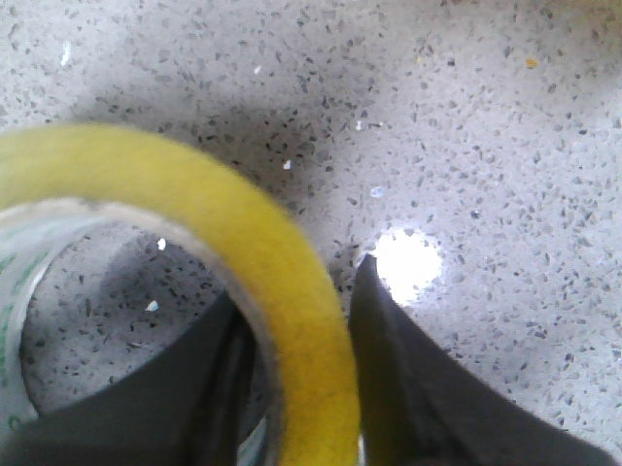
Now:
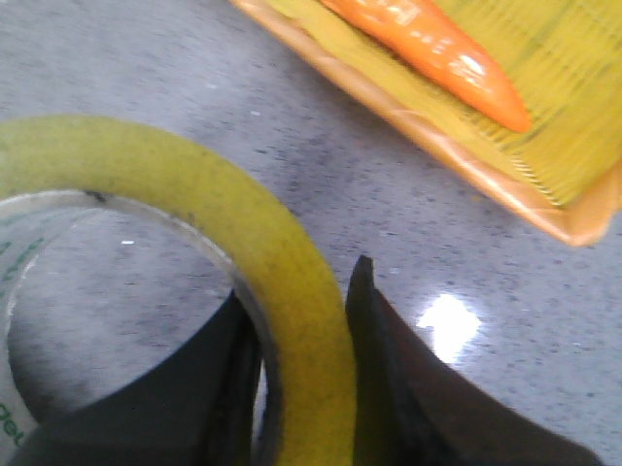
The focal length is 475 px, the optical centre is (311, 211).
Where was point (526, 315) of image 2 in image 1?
[604, 270]
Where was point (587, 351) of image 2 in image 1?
out of view
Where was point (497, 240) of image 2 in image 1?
[563, 138]
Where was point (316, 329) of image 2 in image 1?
moved
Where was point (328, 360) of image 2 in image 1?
moved
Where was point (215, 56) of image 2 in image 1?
out of view
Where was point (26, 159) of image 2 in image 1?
moved
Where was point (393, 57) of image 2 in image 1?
out of view
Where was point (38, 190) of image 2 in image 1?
moved
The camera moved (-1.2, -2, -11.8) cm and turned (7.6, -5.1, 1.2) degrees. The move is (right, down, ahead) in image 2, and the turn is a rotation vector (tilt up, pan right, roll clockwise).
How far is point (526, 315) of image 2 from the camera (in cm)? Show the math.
Same point in image 1: (604, 270)
Lens distortion: small
Corrected for the turn = (604, 270) rotated by (-7.6, 5.1, -1.2) degrees = (677, 334)
Disparity in x = 677 - 526 = 151 px
Pixels from centre = 677 - 311 = 366 px
Depth = (focal length * move right - pixels from centre * move ahead) / disparity = (475 * (-1.2) - 366 * (-11.8)) / 151 = (-570 - (-4318.8)) / 151 = 3748.8 / 151 = 24.8 cm
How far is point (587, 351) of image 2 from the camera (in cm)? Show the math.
Same point in image 1: out of view, so can't triangulate
Estimated depth: about 24.3 cm
